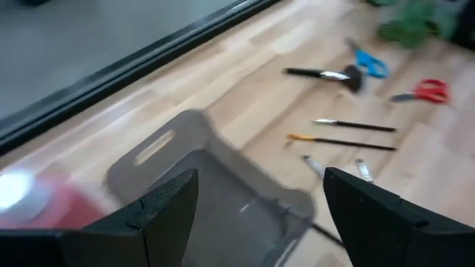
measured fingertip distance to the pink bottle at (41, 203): 16.1 cm
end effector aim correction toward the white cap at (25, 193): Left by 14.6 cm and down by 3.1 cm
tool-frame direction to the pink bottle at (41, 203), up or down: Down
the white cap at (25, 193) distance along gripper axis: 3.3 cm
